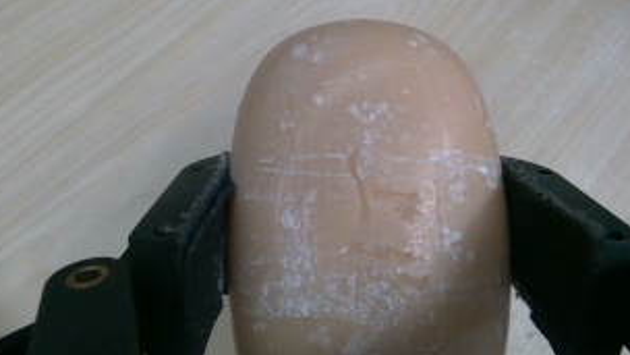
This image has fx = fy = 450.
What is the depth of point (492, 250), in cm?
7.8
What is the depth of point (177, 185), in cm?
8.0
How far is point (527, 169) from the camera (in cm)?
8.9
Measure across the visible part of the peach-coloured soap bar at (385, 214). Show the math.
Actual size: about 4.9 cm
Edges: (233, 214), (504, 214)
Apparent size = 504 - 233 = 271 px
